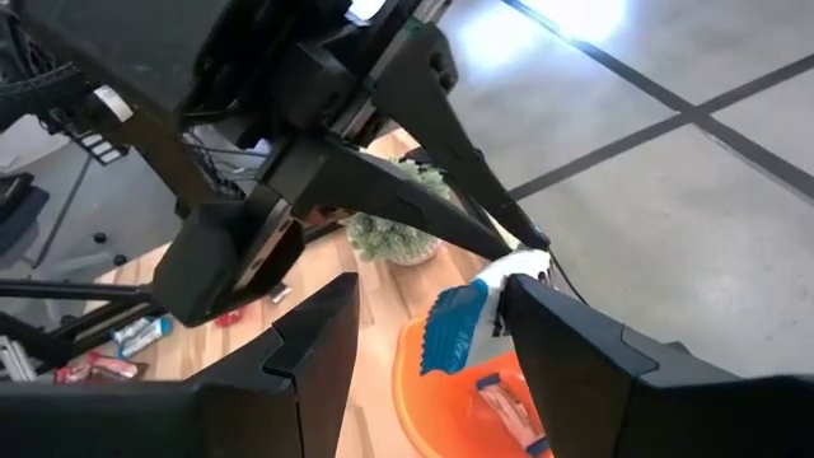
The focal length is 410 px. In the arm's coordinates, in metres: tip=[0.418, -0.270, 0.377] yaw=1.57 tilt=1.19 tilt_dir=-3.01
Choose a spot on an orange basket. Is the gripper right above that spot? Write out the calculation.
Orange basket: at (453, 426)
Spot straight below the gripper: (444, 296)
Offset right in the image ≈ -0.063 m (as if seen from straight overhead; perspective puts the point's pixel right of the landing spot)
Offset up in the image ≈ 0.080 m (as if seen from straight overhead; perspective puts the point's pixel below the landing spot)
Image right, in the arm's axes = (cos(yaw), sin(yaw)) = (cos(1.57), sin(1.57)) = (0.001, 1.000)
Image up, in the arm's axes = (-sin(yaw), cos(yaw)) = (-1.000, 0.001)
Move = offset right × image right + offset up × image up = -0.063 × (0.001, 1.000) + 0.080 × (-1.000, 0.001) = (-0.080, -0.063) m
Target = tip + move = (0.418, -0.270) + (-0.080, -0.063) = (0.338, -0.333) m
Length of the move = √((-0.080)² + (-0.063)²) = 0.102 m
Lined up (within 0.02 m)? 0.102 ≥ 0.02, so no
